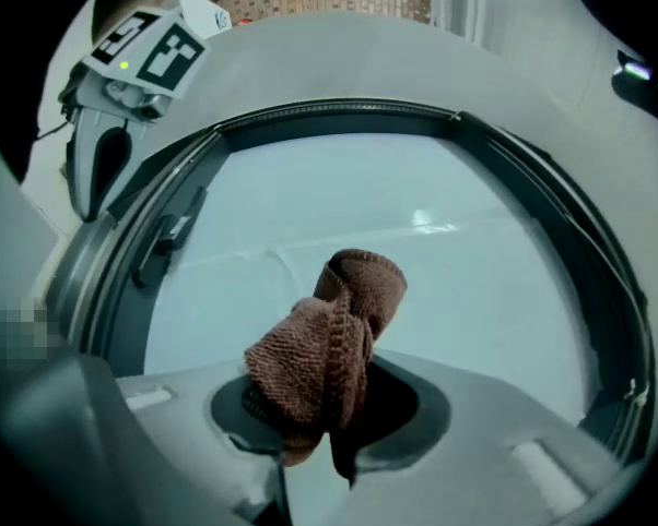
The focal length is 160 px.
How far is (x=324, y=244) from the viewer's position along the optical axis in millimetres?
207

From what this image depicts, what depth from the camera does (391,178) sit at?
0.281m

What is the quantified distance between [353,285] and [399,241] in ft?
0.487

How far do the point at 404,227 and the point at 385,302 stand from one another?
168 millimetres

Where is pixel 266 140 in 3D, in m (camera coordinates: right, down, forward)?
(-0.189, -0.368, 0.410)

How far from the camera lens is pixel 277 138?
0.411m

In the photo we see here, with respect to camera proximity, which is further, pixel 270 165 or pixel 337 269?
pixel 270 165

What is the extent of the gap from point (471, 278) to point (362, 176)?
24.8 centimetres

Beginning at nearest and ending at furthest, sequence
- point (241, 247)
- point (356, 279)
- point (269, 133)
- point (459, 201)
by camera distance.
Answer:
point (356, 279) → point (241, 247) → point (459, 201) → point (269, 133)

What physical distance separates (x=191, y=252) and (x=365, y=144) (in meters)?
0.455

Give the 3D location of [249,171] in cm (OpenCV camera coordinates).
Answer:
(-18.2, -20.9, 33.0)

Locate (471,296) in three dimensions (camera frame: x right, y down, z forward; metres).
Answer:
(0.170, 0.040, 0.160)

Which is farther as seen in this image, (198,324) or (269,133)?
(269,133)

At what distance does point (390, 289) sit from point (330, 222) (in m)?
0.161

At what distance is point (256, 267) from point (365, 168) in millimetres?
278

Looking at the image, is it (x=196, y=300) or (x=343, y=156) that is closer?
(x=196, y=300)

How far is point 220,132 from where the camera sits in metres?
0.354

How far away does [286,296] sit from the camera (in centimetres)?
17.4

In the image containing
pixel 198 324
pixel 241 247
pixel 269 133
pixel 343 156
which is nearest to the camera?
pixel 198 324

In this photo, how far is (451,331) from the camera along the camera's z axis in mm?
143

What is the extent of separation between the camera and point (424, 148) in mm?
362

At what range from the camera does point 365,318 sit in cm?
8.1

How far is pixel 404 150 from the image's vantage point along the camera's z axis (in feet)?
1.162
